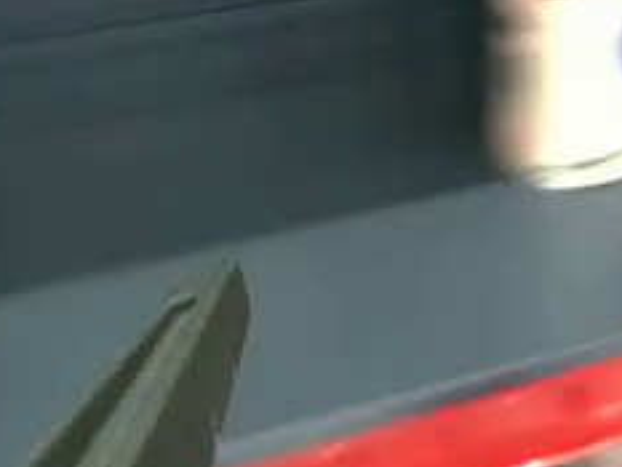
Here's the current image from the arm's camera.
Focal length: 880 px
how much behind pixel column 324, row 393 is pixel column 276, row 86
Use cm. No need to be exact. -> 24
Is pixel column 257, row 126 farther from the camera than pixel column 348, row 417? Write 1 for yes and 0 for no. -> 1
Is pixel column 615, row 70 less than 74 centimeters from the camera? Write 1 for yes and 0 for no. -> 1
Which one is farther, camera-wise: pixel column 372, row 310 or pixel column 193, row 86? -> pixel column 193, row 86
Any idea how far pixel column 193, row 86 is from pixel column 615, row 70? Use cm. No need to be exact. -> 28
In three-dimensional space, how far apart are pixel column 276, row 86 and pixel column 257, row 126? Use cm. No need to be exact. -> 5
